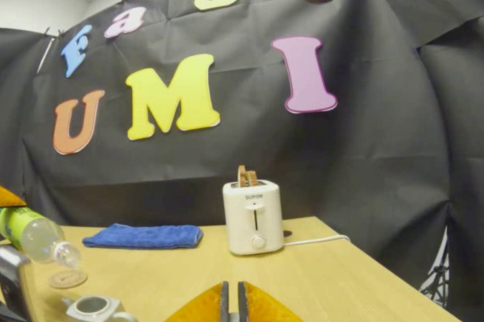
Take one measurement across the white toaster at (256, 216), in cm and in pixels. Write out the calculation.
Physical size ≈ 12.1 cm
Edge pixels: (225, 219), (281, 214)
Apparent size = √((281 − 225)² + (219 − 214)²) = 56 px
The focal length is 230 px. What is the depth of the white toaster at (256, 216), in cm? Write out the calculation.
Distance from the camera = focal length × physical size ÷ apparent size = 230 × 12.1 ÷ 56 = 49.7 cm
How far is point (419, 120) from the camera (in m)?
0.52
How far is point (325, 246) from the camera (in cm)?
47.3
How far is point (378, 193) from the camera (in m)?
0.61
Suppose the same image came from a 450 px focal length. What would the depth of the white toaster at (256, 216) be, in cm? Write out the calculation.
Distance from the camera = focal length × physical size ÷ apparent size = 450 × 12.1 ÷ 56 = 97.2 cm
